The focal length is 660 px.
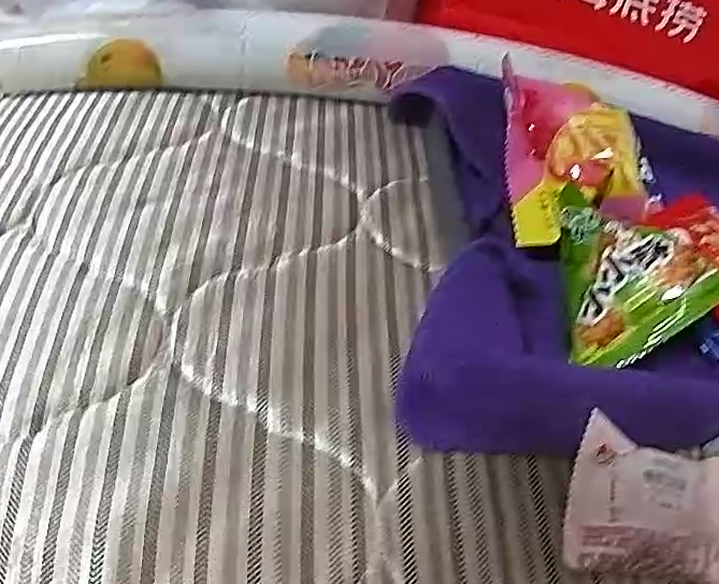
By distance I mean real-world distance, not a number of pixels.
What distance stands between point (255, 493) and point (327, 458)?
2.7 centimetres

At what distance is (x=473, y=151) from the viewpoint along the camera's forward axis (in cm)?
31.0

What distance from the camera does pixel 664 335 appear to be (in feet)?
0.705

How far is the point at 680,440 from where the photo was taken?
22.1 centimetres

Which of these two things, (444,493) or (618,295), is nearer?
(444,493)

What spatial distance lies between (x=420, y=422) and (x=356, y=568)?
0.175 feet

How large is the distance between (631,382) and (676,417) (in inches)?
1.06

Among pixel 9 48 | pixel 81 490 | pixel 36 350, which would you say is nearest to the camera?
pixel 81 490

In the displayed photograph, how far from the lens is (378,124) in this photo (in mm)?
359

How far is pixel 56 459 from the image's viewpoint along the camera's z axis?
0.633ft

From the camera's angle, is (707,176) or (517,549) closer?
(517,549)

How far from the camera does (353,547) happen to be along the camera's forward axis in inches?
7.38

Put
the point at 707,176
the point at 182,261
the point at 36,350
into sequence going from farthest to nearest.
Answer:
the point at 707,176
the point at 182,261
the point at 36,350

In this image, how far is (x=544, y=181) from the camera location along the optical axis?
11.14 inches

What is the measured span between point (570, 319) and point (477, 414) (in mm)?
63

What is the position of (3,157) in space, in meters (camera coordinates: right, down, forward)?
(-0.179, -0.079, 0.300)

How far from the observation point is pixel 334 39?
0.335m

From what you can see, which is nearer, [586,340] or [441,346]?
[441,346]

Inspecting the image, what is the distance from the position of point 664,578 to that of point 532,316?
11.3 centimetres

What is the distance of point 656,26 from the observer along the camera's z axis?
1.242 feet

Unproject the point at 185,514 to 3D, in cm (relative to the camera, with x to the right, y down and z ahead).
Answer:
(-5.4, 6.5, 18.7)

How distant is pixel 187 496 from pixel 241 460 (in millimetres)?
22

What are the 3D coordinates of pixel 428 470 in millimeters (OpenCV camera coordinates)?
(23, 58, 211)
